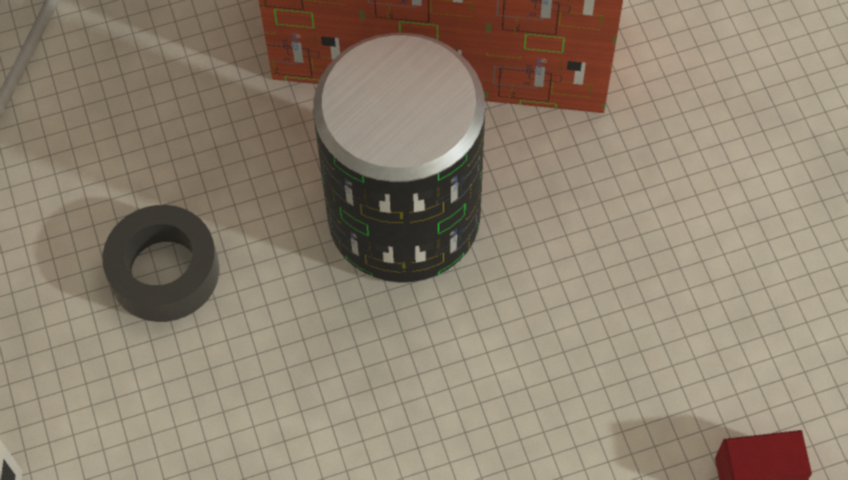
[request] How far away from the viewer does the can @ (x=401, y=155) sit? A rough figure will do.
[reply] 697 millimetres
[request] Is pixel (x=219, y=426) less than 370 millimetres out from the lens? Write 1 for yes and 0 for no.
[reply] 0
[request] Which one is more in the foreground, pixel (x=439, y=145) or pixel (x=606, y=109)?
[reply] Pixel (x=439, y=145)
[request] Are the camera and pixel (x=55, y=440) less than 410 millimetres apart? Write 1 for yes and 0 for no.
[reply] 0
